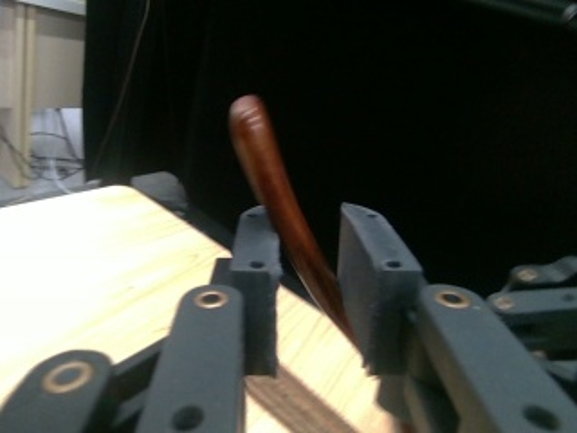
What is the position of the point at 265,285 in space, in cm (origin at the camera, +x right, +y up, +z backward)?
(-0.5, -1.4, -7.7)

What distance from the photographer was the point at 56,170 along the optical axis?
1641mm

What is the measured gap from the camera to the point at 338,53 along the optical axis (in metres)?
1.091

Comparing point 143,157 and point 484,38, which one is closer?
point 484,38

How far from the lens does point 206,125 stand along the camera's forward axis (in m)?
1.425

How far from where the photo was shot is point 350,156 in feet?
3.739

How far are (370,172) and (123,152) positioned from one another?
85.9 centimetres

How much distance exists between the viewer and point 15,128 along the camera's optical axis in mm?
1342

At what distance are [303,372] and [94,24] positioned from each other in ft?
4.012

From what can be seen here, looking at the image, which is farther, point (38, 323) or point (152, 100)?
point (152, 100)

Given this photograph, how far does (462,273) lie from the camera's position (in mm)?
1041

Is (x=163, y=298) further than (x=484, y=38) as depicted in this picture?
No

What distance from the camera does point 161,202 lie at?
1677 millimetres

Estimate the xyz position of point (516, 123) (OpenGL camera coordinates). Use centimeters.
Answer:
(51.6, 21.1, -90.7)

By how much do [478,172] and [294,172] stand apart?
0.527m

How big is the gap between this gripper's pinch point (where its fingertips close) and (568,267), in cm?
10.9

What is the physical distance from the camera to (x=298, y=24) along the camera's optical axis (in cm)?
113.8

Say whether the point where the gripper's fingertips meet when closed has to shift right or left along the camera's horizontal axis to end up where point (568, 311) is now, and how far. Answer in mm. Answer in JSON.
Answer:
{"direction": "right", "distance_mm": 90}

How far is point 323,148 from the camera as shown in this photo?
117.9 cm

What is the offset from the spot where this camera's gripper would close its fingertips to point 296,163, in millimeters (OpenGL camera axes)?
(19, 176, -1129)

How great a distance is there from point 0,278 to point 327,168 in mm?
955

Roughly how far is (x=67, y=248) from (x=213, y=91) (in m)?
1.089

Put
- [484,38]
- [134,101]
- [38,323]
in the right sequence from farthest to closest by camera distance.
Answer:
1. [134,101]
2. [484,38]
3. [38,323]

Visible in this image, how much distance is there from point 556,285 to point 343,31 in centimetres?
106.4

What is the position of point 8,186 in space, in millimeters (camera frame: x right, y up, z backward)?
(-1077, 114, -1439)

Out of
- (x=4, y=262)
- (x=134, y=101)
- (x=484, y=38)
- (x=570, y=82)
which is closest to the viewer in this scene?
(x=4, y=262)

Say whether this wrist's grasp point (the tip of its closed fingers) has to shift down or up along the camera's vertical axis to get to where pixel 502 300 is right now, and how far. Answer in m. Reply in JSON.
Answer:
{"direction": "down", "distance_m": 0.022}
